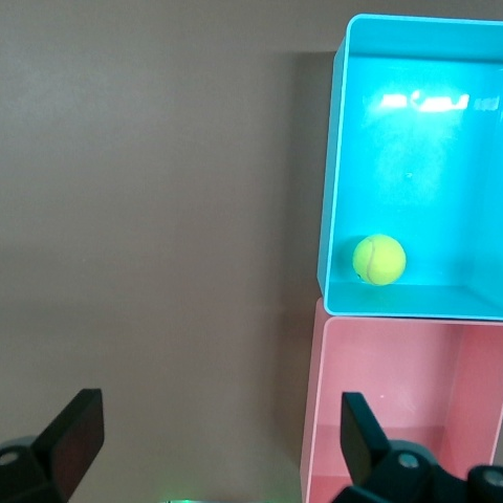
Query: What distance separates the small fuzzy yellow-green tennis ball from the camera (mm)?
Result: about 500 mm
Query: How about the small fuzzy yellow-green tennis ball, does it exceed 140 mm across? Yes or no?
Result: no
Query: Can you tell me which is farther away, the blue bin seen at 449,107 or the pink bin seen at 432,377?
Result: the pink bin
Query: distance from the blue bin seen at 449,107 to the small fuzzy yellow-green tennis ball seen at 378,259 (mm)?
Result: about 219 mm
